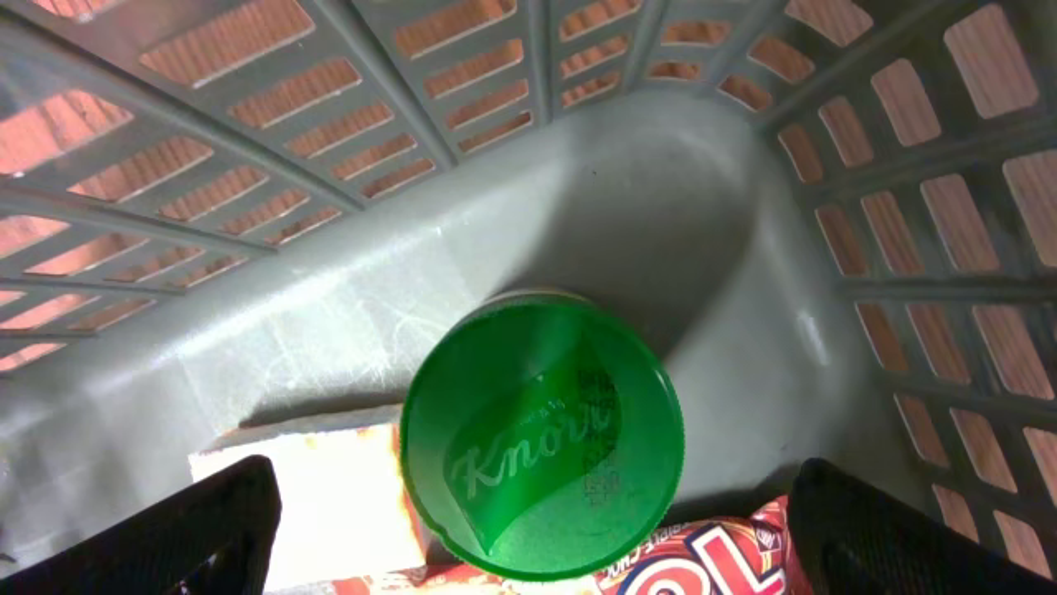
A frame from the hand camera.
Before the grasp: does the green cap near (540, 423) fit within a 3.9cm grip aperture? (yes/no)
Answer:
no
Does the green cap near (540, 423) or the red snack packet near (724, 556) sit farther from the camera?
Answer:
the red snack packet
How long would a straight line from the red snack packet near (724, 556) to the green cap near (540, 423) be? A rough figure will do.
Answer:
about 12cm
